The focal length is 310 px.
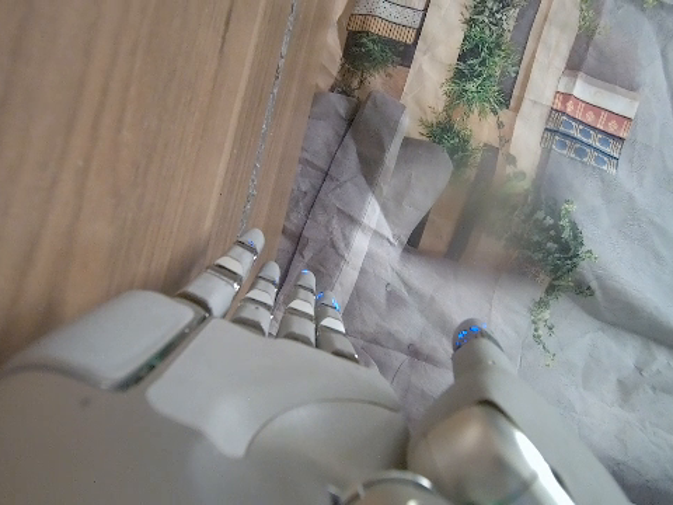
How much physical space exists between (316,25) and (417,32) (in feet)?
0.734

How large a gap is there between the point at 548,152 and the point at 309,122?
41.6 cm

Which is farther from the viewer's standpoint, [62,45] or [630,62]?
[630,62]

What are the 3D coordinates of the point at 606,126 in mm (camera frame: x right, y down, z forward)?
(469, -201, 575)

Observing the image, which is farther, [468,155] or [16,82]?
[468,155]

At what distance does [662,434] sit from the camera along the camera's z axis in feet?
1.811

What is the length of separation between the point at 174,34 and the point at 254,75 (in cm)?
11.0

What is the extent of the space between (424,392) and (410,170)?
347 mm

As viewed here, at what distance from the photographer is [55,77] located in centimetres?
7.6

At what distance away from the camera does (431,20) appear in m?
0.567

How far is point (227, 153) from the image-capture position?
0.203 meters

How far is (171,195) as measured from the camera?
0.144 meters

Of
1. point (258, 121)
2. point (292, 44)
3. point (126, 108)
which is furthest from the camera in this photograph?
point (292, 44)

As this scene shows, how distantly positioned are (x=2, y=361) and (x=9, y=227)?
3.2cm

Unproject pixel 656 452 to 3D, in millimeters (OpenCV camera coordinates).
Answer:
(540, 314, 544)

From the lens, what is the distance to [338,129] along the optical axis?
0.562 metres

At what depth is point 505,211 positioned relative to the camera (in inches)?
21.49

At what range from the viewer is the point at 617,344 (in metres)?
0.581

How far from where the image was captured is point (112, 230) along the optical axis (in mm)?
107

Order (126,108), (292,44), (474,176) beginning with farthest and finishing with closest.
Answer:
(474,176)
(292,44)
(126,108)

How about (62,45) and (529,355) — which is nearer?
(62,45)

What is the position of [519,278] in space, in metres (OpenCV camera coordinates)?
(0.324, 0.044, 0.572)

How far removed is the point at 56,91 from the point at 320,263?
464 millimetres
